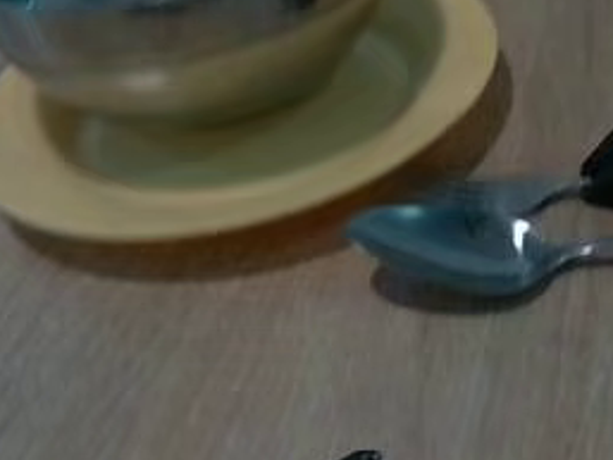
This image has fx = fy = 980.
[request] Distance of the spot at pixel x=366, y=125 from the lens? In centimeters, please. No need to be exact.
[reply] 38
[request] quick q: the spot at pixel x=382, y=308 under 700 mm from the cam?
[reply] yes
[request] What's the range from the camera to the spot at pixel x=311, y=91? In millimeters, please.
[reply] 390
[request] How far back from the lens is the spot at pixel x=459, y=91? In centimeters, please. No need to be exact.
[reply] 37
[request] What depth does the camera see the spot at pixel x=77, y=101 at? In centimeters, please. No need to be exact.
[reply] 39
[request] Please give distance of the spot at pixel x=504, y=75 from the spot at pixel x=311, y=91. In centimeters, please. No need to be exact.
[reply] 8
